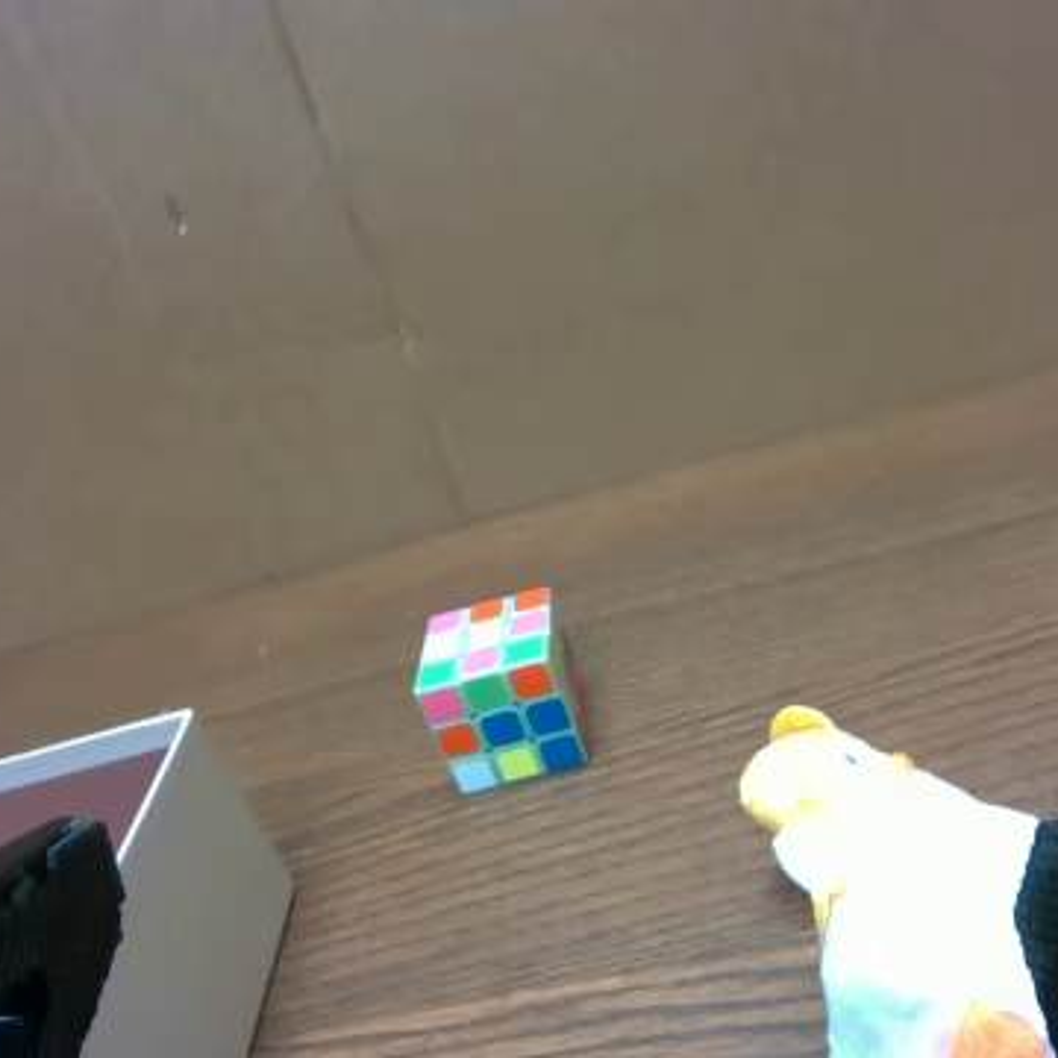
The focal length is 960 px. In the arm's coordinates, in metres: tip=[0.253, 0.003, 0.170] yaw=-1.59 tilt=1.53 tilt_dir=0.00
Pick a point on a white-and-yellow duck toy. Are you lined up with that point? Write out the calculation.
White-and-yellow duck toy: at (903, 883)
Spot straight below the gripper: below the picture
Error right in the picture ≈ 0.049 m
Error up in the picture ≈ 0.101 m
Picture right, in the arm's axes = (cos(yaw), sin(yaw)) = (cos(-1.59), sin(-1.59)) = (-0.019, -1.000)
Picture up, in the arm's axes = (-sin(yaw), cos(yaw)) = (1.000, -0.019)
Move = error right · picture right + error up · picture up = 0.049 · (-0.019, -1.000) + 0.101 · (1.000, -0.019) = (0.100, -0.051) m
Goal = tip + move = (0.253, 0.003) + (0.100, -0.051) = (0.353, -0.048) m
Distance to move = √(0.100² + (-0.051)²) = 0.112 m
Lined up (within 0.02 m)? 0.112 ≥ 0.02, so no
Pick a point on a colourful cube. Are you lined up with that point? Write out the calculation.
Colourful cube: at (498, 692)
Spot straight below the gripper: below the picture
Error right in the picture ≈ -0.069 m
Error up in the picture ≈ 0.237 m
Picture right, in the arm's axes = (cos(yaw), sin(yaw)) = (cos(-1.59), sin(-1.59)) = (-0.019, -1.000)
Picture up, in the arm's axes = (-sin(yaw), cos(yaw)) = (1.000, -0.019)
Move = error right · picture right + error up · picture up = -0.069 · (-0.019, -1.000) + 0.237 · (1.000, -0.019) = (0.238, 0.064) m
Goal = tip + move = (0.253, 0.003) + (0.238, 0.064) = (0.491, 0.067) m
Distance to move = √(0.238² + 0.064²) = 0.246 m
Lined up (within 0.02 m)? 0.246 ≥ 0.02, so no
